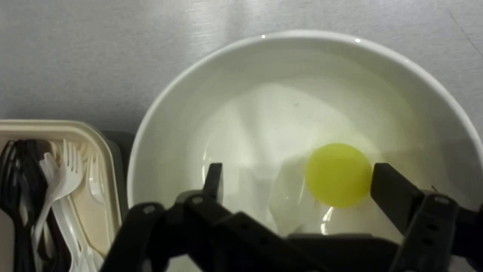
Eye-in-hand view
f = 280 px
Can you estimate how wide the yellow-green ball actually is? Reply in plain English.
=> To fit around the yellow-green ball, the fingers should spread 3.7 cm.
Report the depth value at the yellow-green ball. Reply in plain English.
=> Along the camera's viewing axis, the yellow-green ball is 16.4 cm out.
